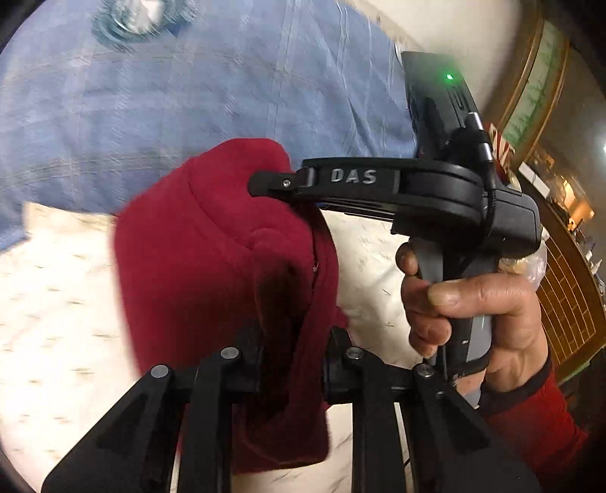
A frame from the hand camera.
<question>How far is pixel (194,109) from me, looking through this camera (centimetres)?</question>
<answer>approx. 25.1cm</answer>
<question>Looking at this photo, what's the depth of pixel (416,362) (centimetres)?</question>
<answer>approx. 24.3cm</answer>
<question>Am I right that pixel (471,286) is closer to the camera than pixel (357,64), or not? Return a boolean.</question>
<answer>true</answer>
<question>i need the depth for pixel (172,69)
(Unit: centimetres)</question>
<answer>approx. 20.6cm</answer>
